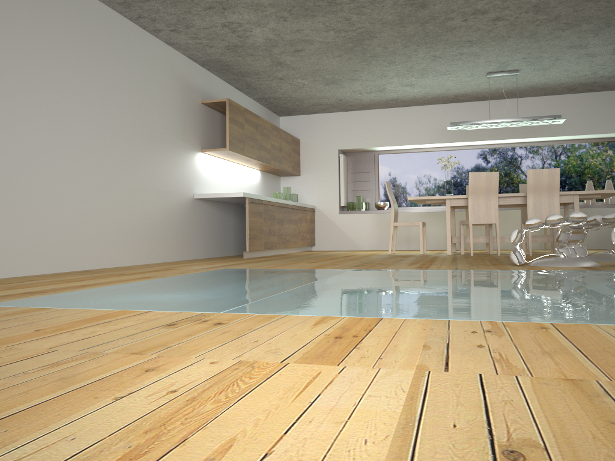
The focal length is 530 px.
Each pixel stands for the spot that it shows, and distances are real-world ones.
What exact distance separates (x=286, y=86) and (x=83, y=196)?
13.0 feet

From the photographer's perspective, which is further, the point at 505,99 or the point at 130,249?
the point at 505,99

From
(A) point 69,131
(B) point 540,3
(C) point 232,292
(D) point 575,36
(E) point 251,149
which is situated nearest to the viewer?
(C) point 232,292

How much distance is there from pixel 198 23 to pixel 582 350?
16.6 feet

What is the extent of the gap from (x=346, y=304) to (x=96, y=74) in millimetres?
3764

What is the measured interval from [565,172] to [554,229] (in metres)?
2.65

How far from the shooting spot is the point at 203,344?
137 centimetres

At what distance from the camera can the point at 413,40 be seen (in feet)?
19.6

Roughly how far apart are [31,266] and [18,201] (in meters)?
0.50

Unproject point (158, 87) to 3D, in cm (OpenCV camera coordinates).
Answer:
(-162, -139, 581)

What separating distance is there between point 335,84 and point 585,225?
403 cm

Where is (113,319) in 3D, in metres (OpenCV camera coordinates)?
(-0.65, 0.36, 1.80)

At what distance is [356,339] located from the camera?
1403mm

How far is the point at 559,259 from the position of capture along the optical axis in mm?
4306

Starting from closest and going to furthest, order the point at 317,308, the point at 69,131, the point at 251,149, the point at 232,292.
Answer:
the point at 317,308
the point at 232,292
the point at 69,131
the point at 251,149

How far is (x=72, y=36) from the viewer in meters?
4.53

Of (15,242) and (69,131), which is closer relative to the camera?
(15,242)

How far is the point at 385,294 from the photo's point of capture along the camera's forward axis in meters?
2.44

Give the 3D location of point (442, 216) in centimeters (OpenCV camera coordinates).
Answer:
(225, 3, 888)

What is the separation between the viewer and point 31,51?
4.09 m

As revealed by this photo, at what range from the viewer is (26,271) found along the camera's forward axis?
13.1 ft

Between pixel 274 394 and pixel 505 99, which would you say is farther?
pixel 505 99

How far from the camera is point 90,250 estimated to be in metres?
4.68
